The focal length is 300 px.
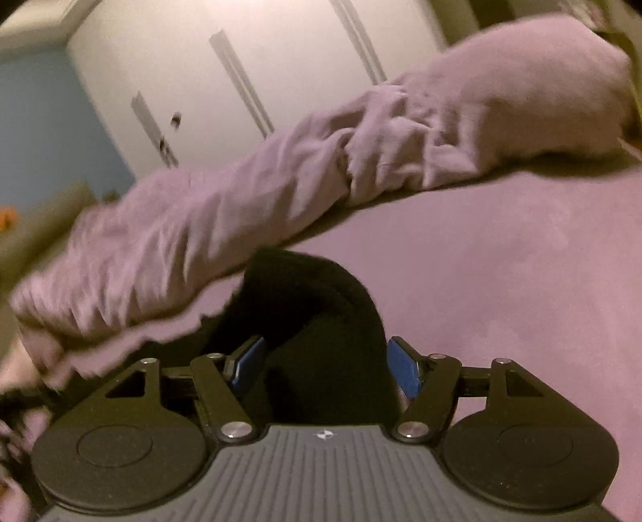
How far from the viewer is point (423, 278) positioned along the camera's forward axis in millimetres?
257

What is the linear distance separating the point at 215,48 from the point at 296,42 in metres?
0.552

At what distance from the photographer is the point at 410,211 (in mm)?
355

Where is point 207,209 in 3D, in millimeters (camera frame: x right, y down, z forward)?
(-179, -93, 427)

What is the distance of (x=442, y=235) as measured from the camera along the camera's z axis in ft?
0.944

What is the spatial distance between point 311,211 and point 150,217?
0.595 meters

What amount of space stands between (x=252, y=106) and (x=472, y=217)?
1.898 meters

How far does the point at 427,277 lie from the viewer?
0.256m

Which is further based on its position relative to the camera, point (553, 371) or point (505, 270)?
point (505, 270)

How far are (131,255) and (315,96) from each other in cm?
163.2

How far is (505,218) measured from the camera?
25.7 centimetres

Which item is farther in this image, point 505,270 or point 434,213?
point 434,213

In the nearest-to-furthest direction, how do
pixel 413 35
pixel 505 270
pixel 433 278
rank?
pixel 505 270, pixel 433 278, pixel 413 35

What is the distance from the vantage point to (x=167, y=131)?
1.862m

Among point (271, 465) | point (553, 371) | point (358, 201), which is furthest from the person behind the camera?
point (358, 201)

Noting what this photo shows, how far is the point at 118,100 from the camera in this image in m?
1.677

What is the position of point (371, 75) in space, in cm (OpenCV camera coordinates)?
(29.3, -120.7, 155.7)

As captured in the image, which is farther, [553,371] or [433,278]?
[433,278]

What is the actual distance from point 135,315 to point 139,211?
41.8 cm

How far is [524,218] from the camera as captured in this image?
0.243m

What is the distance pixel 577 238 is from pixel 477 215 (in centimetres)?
11.4

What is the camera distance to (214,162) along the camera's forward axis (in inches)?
78.55

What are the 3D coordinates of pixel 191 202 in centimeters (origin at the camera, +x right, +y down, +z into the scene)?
(-22.0, -11.3, 45.5)
